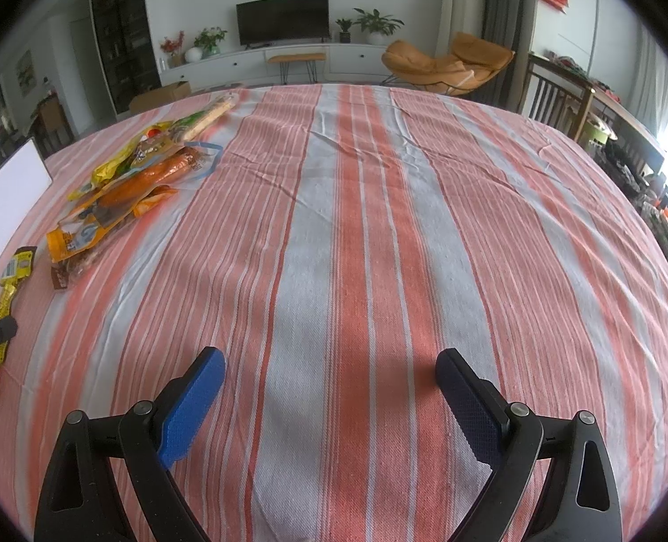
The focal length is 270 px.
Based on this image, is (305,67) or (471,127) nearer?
(471,127)

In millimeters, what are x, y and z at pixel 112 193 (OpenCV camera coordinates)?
(-183, -66, 167)

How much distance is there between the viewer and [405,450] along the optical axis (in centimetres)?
8.7

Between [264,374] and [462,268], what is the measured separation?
4.49 inches

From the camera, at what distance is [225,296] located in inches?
5.13

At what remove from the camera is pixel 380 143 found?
0.23m

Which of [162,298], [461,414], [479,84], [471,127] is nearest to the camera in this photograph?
[461,414]

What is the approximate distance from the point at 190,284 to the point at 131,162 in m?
0.19

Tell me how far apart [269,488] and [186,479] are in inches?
1.42

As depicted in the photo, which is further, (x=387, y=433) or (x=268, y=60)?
(x=268, y=60)

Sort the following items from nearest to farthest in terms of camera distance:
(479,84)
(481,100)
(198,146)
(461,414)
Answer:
1. (461,414)
2. (198,146)
3. (479,84)
4. (481,100)

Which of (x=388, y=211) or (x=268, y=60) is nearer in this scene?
(x=388, y=211)

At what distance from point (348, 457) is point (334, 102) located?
0.36 m

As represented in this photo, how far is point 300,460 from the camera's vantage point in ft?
0.28

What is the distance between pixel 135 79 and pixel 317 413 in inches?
146.98

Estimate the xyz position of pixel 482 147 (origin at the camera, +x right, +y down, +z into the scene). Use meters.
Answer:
(0.157, -0.131, 0.238)

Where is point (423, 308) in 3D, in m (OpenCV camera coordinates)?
(0.042, 0.018, 0.125)

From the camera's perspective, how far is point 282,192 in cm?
18.0

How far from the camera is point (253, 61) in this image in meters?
1.97

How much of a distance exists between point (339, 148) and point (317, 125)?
0.193ft

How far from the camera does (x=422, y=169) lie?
199 mm

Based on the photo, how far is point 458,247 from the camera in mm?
148

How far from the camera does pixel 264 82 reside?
7.036ft
